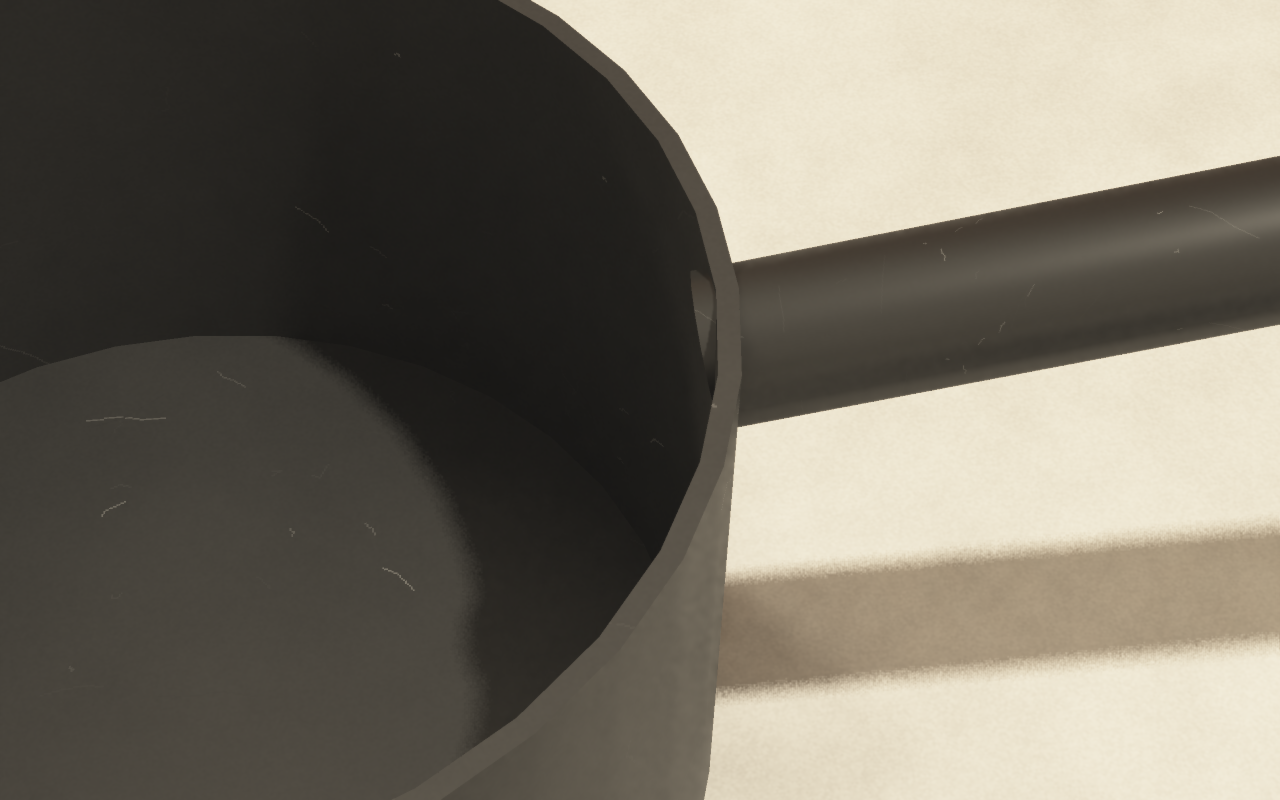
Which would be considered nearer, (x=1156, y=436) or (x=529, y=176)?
(x=529, y=176)

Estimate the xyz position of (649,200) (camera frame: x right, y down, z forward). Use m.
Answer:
(0.001, -0.028, 0.355)

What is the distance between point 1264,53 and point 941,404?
113 mm

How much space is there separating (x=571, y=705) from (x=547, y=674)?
0.360 feet

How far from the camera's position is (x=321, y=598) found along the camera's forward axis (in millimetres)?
406

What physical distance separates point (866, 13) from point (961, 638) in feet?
0.493

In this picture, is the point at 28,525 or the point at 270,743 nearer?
the point at 270,743

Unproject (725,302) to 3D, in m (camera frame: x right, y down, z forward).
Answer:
(0.011, -0.013, 0.325)

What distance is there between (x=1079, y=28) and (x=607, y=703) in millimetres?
247

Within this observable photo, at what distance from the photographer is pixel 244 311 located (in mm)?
438

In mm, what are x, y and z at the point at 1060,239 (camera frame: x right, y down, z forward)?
(54, -20, 321)

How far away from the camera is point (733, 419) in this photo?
12.32 inches

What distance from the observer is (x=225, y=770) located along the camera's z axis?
0.386 m

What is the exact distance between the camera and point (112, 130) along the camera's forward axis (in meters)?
0.404

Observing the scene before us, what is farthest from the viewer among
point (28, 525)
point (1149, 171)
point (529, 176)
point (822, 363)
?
point (1149, 171)

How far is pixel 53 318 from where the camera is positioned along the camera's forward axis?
431 millimetres

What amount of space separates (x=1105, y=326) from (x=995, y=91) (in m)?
0.173

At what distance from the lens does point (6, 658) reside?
1.309ft

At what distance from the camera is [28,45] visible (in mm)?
388

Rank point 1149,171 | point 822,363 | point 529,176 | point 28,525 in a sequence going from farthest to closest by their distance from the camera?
point 1149,171
point 28,525
point 529,176
point 822,363

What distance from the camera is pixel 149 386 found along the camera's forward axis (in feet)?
1.427

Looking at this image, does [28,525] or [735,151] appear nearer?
[28,525]

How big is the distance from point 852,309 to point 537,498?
0.360 ft
